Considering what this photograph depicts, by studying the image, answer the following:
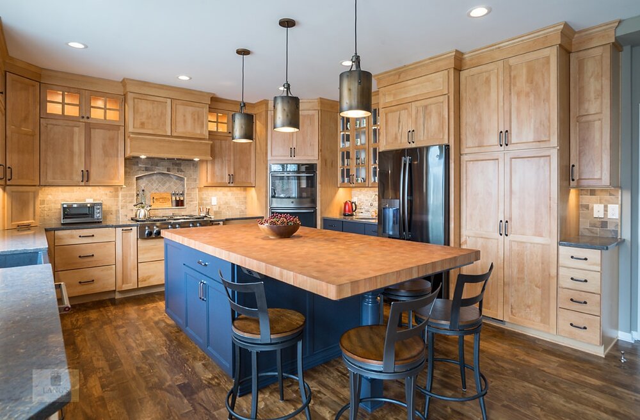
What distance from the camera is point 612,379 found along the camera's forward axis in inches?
97.3

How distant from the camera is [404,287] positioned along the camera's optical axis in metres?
2.37

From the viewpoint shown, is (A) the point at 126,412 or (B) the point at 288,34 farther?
(B) the point at 288,34

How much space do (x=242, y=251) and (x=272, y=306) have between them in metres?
0.46

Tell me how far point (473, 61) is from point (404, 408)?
121 inches

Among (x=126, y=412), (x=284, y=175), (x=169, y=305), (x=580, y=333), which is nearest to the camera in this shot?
(x=126, y=412)

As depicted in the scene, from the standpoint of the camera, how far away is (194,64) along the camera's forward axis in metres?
3.94

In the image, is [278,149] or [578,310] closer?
[578,310]

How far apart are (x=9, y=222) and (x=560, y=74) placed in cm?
517

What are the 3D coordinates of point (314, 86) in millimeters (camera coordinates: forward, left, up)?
(4754, 69, 1572)

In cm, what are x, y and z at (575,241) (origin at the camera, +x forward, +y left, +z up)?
(302, -207, -26)

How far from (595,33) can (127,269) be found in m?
5.21

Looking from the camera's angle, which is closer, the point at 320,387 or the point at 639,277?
the point at 320,387

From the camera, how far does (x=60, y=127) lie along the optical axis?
166 inches

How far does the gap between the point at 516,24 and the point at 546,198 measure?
1426 mm

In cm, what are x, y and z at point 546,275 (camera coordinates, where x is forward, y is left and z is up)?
(312, -190, -55)

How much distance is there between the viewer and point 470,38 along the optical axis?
10.7 ft

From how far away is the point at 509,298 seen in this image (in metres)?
3.35

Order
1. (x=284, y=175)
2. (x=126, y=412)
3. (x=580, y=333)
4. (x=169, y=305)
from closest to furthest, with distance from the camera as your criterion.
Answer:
(x=126, y=412) → (x=580, y=333) → (x=169, y=305) → (x=284, y=175)

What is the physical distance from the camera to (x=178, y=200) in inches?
209

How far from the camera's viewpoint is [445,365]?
269 centimetres

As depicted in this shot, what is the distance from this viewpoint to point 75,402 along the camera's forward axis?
2.24 m

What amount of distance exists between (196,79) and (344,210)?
2.70 m
